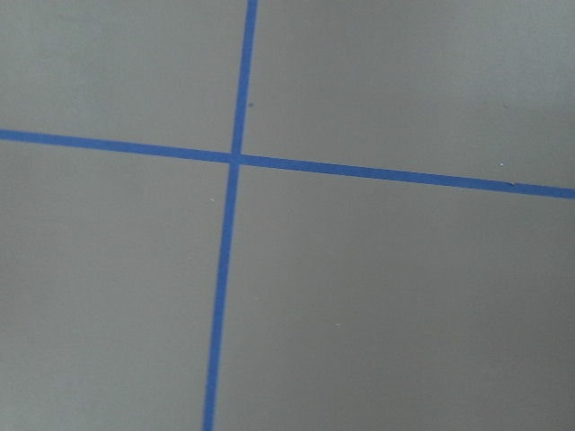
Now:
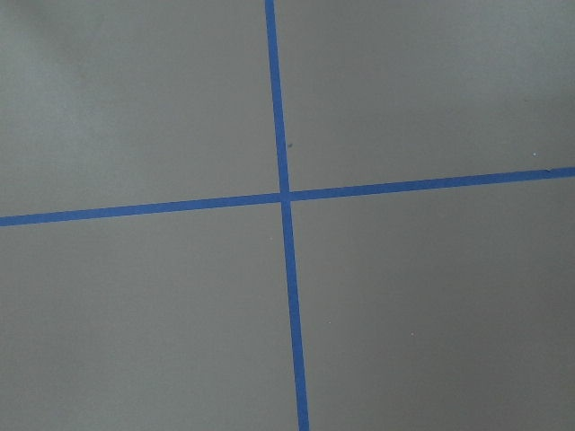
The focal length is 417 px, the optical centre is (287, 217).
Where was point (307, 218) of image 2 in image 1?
[254, 186]
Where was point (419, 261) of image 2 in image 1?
[359, 252]
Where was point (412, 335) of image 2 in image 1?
[337, 325]
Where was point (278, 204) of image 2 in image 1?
[227, 165]
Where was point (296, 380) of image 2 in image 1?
[209, 349]
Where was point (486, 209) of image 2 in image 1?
[439, 211]
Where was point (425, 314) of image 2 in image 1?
[354, 306]
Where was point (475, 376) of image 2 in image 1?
[391, 378]
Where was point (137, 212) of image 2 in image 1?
[75, 145]
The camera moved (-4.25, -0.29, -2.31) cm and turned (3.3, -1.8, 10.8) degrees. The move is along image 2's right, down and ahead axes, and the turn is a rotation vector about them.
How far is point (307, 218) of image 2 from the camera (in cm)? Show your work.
Match in image 1: (254, 186)
Lens distortion: small
Corrected for the turn = (254, 186) rotated by (-3.3, 1.8, -10.8) degrees = (264, 215)
Parallax in x = 264 - 307 = -43 px
Pixels from centre = 264 - 287 = -23 px
Depth = (focal length * move right - pixels from centre * move ahead) / parallax = (417 * (-4.25) - (-23) * (-2.31)) / (-43) = (-1772.25 - 53.13) / (-43) = -1825.38 / (-43) = 42.5 cm
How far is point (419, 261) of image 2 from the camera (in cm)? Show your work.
Match in image 1: (359, 252)
Lens distortion: small
Corrected for the turn = (359, 252) rotated by (-3.3, 1.8, -10.8) degrees = (381, 261)
Parallax in x = 381 - 419 = -38 px
Pixels from centre = 381 - 287 = 94 px
Depth = (focal length * move right - pixels from centre * move ahead) / parallax = (417 * (-4.25) - 94 * (-2.31)) / (-38) = (-1772.25 - (-217.14)) / (-38) = -1555.11 / (-38) = 40.9 cm
